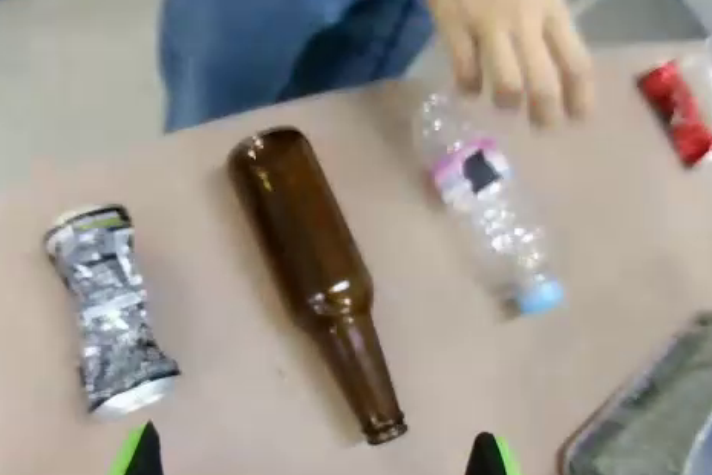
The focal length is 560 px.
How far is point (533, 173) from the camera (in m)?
0.434
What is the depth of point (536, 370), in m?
0.387
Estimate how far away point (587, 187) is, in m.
0.450
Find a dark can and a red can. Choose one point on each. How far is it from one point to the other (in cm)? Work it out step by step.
Dark can: at (111, 310), depth: about 28.5 cm
Red can: at (677, 109), depth: about 48.4 cm
Offset across the image: about 59.0 cm
Depth offset = 48.4 - 28.5 = 19.9 cm
Total distance = sqrt(offset across the image^2 + depth offset^2) = sqrt(59.0^2 + 19.9^2) = 62.3 cm
